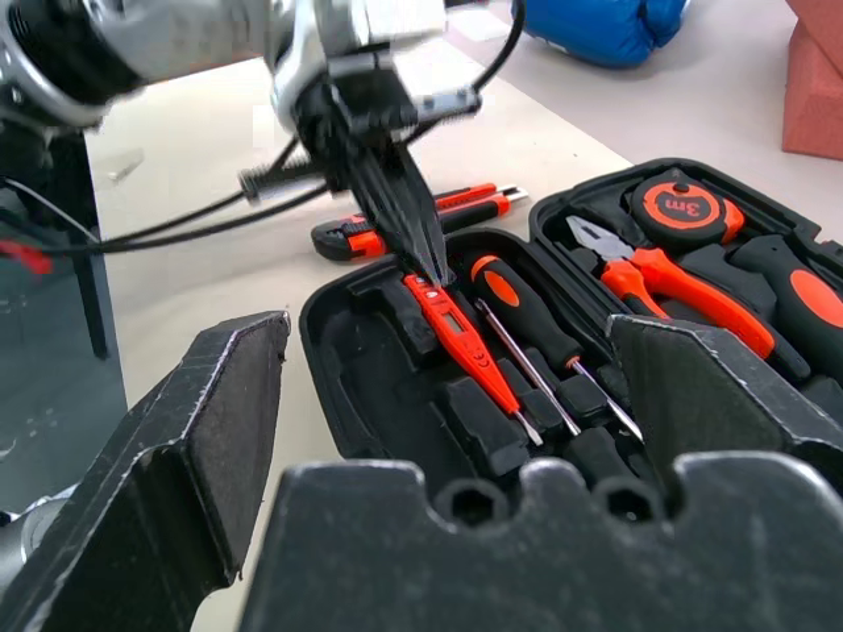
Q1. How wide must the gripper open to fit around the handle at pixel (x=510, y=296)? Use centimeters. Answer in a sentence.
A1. Side to side, the width of the handle at pixel (x=510, y=296) is about 2.4 cm.

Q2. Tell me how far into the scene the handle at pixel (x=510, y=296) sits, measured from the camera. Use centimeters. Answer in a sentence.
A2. The handle at pixel (x=510, y=296) has a depth from the camera of 28.6 cm.

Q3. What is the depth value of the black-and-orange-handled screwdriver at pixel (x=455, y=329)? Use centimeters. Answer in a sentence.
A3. From the lens, the black-and-orange-handled screwdriver at pixel (x=455, y=329) is about 27.5 cm away.

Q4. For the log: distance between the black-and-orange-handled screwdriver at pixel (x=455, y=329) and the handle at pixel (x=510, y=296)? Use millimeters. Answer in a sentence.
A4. distance from the black-and-orange-handled screwdriver at pixel (x=455, y=329) to the handle at pixel (x=510, y=296) is roughly 37 mm

